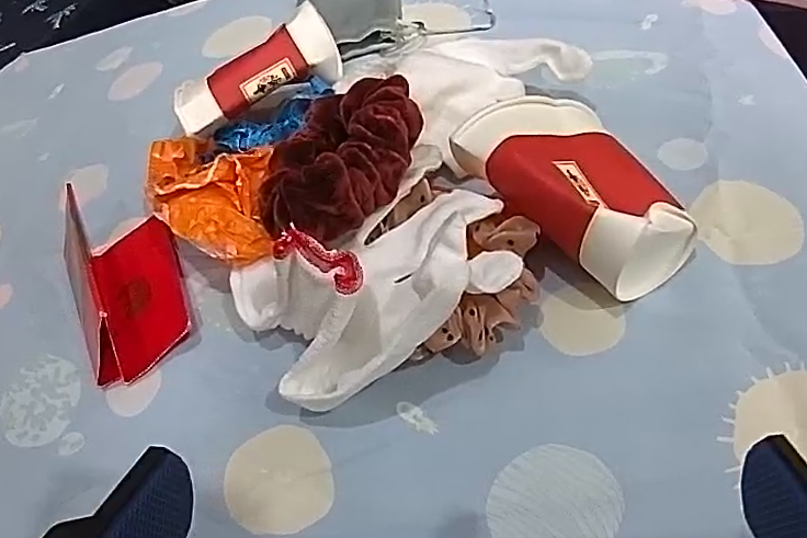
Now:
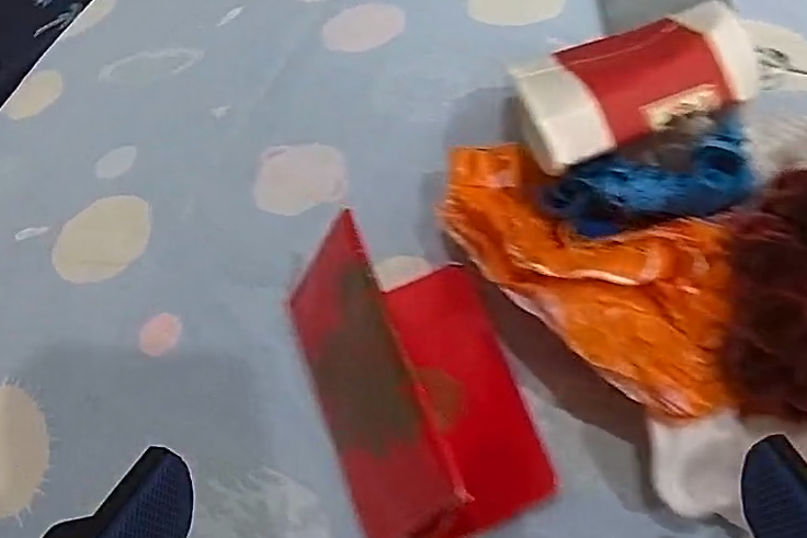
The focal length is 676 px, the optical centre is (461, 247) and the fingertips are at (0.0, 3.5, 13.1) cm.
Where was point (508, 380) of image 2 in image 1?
[178, 276]
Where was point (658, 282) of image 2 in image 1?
[219, 182]
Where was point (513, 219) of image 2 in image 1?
[174, 175]
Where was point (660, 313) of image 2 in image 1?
[227, 203]
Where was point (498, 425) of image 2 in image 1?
[166, 301]
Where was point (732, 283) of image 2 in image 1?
[266, 174]
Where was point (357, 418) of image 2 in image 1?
[83, 305]
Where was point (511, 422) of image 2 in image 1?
[171, 298]
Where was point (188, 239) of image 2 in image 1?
[20, 239]
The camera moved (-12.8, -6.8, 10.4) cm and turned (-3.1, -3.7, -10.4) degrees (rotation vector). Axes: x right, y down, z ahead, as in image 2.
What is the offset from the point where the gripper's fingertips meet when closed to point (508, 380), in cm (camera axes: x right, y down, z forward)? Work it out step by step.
In image 1: (178, 276)
Lens distortion: too large to triangulate
Depth: about 20.3 cm
Right of the camera = (x - centre x) * depth / focal length = (508 - 461) * 20.3 / 676 = 1.4 cm
Down from the camera = (y - centre y) * depth / focal length = (380 - 247) * 20.3 / 676 = 4.0 cm
From the fingertips = (right, down, depth) - fingertips = (1.4, 4.0, 20.3) - (0.0, 3.5, 13.1) = (1.4, 0.5, 7.2) cm
Between the fingers? no
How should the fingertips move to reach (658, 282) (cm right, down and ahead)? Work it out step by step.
In image 1: (219, 182)
Lens distortion: small
With the camera's turn undone = (219, 182) rotated by (3.1, 3.7, 10.4) degrees = (284, 108)
Shift in x = 284 - 658 = -374 px
Pixels from centre = 284 - 461 = -177 px
Depth = (focal length * move right - pixels from centre * move ahead) / shift = (676 * (-12.8) - (-177) * 10.4) / (-374) = (-8652.8 - (-1840.8)) / (-374) = -6812 / (-374) = 18.2 cm
Right of the camera: about 5.5 cm
Down from the camera: about 1.0 cm
From the fingertips = (right, down, depth) - fingertips = (5.5, 1.0, 18.2) - (0.0, 3.5, 13.1) = (5.5, -2.5, 5.1) cm
Between the fingers? no
